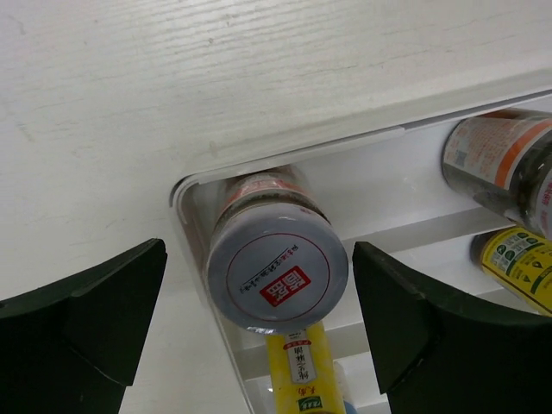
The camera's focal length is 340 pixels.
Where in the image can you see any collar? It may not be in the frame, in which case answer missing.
missing
